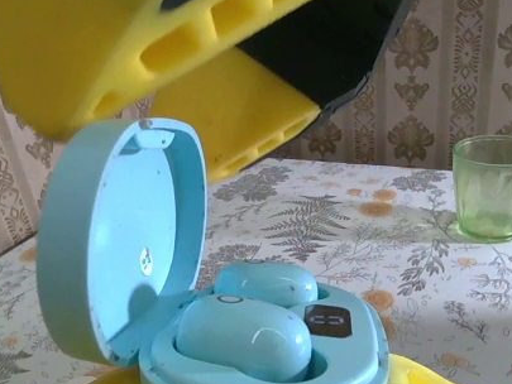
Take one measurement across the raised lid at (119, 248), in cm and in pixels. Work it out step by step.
Real span ≈ 3.6 cm
Edge pixels: (105, 362), (135, 121)
Span in pixels = √((135 − 105)² + (362 − 121)²) = 243 px
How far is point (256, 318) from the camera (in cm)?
7.2
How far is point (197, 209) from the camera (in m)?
0.113
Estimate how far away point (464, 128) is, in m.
0.688
